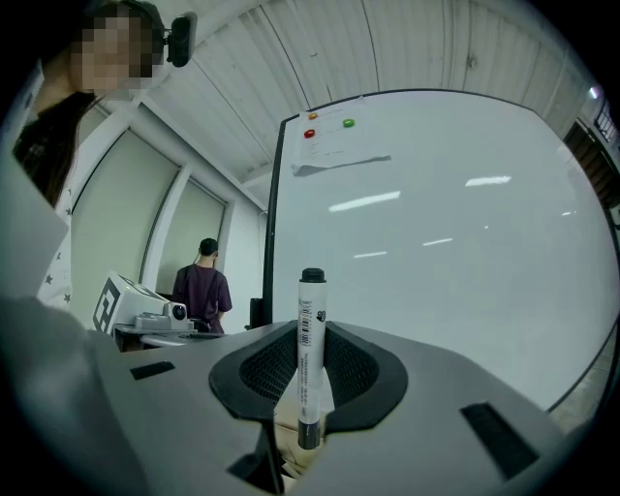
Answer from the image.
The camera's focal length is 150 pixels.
Input: Is distance camera to the point at (296, 294) smaller than 12 cm?
Output: nope
Input: How far is the point at (279, 171) from me, looking through this camera, in centimetres? Just the number.
Output: 31.4
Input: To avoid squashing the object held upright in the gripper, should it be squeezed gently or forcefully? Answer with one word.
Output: Gently
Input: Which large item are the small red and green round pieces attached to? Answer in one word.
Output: Whiteboard
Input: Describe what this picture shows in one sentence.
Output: A gripper holds a white marker with a black cap upright in front of a large whiteboard, while a person in a dark cap stands facing away in the background and another person is partly visible at the upper left.
Input: Compare the point at (416, 335) with the point at (232, 249): which one is closer to the camera?
Output: point at (416, 335)
Input: is the whiteboard at pixel (437, 243) more distant from the lens than the marker at pixel (310, 350)
Output: yep
